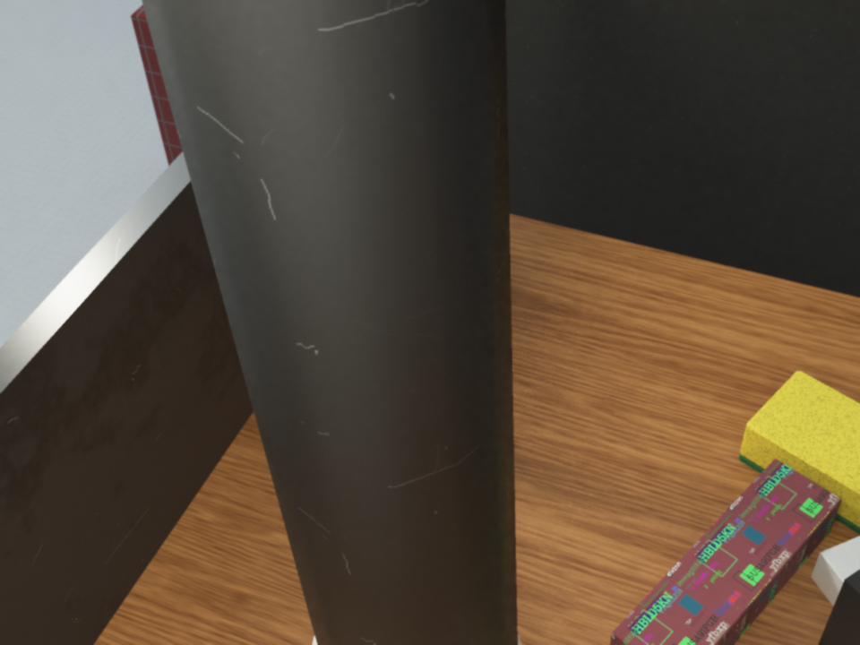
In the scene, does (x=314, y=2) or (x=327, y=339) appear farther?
(x=327, y=339)

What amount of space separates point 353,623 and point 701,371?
0.513 meters

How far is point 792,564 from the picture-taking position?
711 mm

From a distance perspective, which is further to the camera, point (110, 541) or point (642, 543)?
point (642, 543)

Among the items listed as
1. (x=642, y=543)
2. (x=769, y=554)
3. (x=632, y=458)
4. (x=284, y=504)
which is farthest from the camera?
(x=632, y=458)

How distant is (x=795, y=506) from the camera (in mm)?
724

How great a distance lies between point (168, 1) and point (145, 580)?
1.898 ft

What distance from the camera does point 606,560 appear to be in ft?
2.446

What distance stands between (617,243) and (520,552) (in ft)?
1.044

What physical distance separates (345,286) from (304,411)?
0.055 meters

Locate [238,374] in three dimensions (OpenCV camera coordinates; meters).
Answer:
(-0.135, 0.037, 0.809)

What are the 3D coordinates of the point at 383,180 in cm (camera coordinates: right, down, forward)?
(-1.0, -3.2, 26.0)

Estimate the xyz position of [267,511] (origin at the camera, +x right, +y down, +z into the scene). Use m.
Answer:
(-0.112, 0.129, 0.784)

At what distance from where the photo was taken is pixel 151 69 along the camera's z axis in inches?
83.34

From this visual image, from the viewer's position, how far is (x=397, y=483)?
33.9 centimetres

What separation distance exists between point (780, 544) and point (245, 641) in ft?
1.108

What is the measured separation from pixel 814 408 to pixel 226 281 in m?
0.570

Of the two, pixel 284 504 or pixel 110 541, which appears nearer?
pixel 284 504

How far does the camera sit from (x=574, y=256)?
3.125 feet

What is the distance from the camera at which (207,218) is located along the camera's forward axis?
29.4cm

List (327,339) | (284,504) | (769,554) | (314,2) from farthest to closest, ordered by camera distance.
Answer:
(769,554) > (284,504) > (327,339) > (314,2)

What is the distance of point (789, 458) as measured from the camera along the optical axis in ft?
2.486

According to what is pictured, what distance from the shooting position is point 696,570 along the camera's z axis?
694mm
